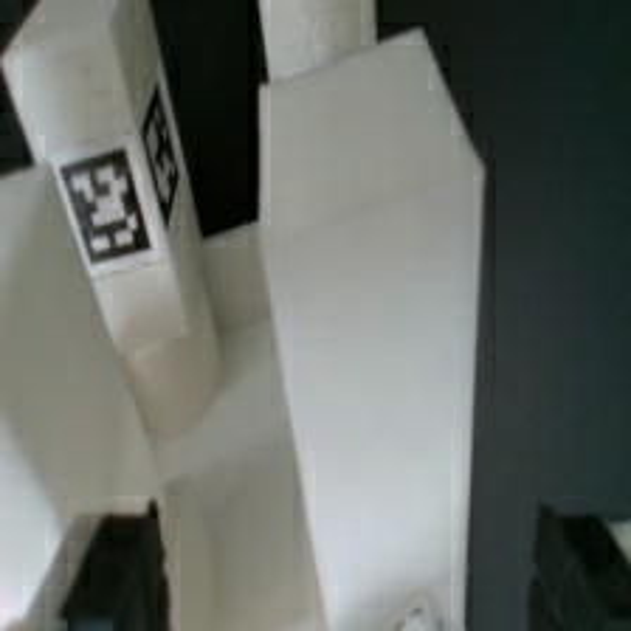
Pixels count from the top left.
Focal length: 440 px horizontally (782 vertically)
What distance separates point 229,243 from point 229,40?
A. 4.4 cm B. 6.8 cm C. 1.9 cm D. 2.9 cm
A
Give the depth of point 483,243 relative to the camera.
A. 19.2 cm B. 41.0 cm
A
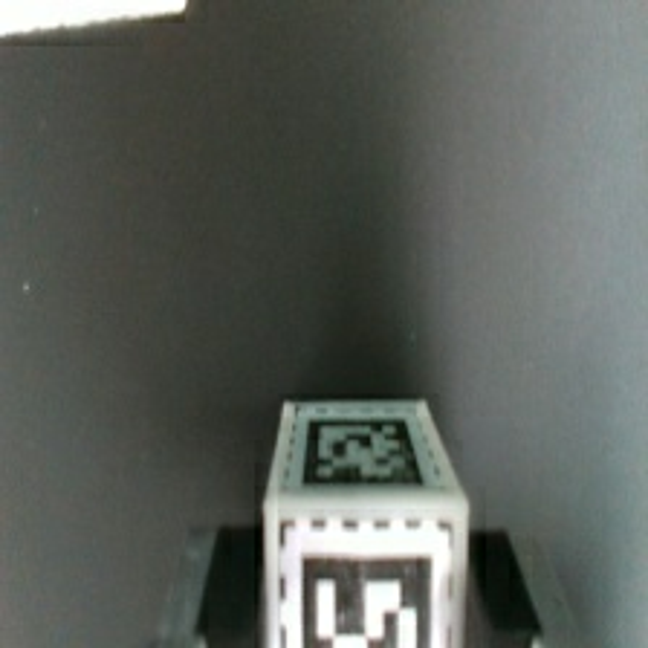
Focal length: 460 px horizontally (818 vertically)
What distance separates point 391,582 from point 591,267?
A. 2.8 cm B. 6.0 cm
B
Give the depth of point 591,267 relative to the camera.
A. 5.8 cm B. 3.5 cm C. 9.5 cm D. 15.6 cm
C
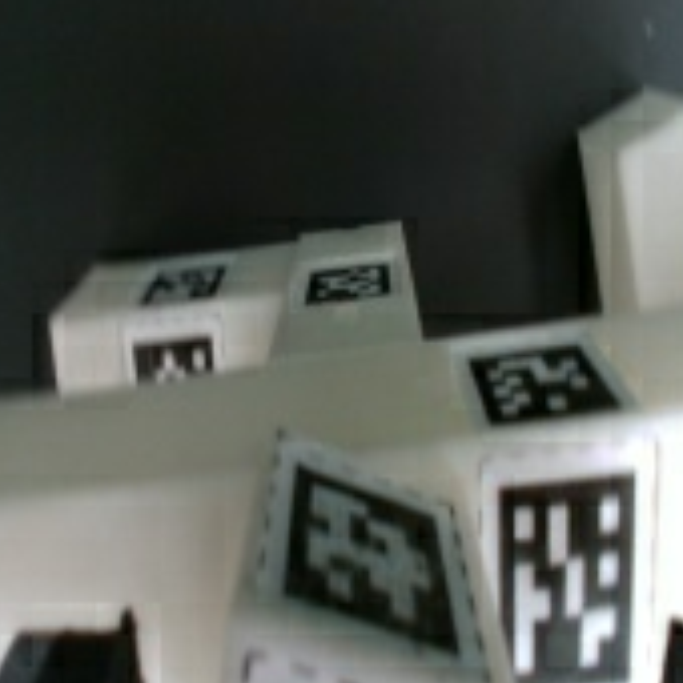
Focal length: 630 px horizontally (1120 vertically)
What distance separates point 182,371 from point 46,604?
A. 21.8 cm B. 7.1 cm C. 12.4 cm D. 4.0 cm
B
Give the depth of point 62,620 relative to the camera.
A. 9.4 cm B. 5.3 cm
A
